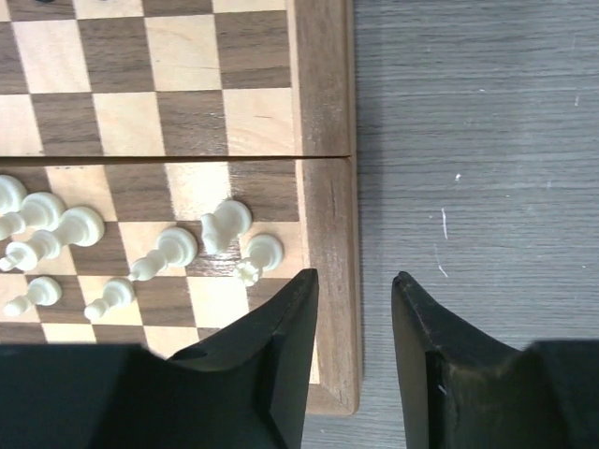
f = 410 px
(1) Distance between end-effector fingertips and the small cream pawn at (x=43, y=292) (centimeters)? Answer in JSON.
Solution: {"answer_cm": 17}
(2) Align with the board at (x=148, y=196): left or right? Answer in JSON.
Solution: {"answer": "left"}
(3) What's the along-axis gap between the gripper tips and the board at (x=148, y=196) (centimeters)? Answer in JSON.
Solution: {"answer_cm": 5}
